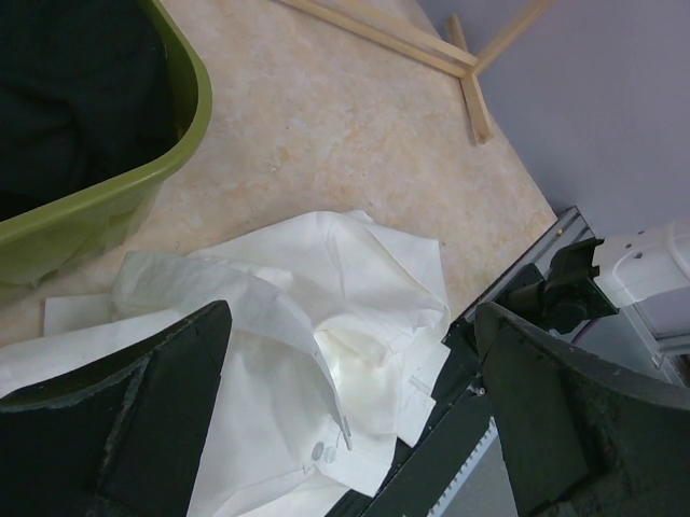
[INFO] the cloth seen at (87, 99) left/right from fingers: Left 13.6 cm
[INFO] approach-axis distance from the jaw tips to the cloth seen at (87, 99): 11.7 cm
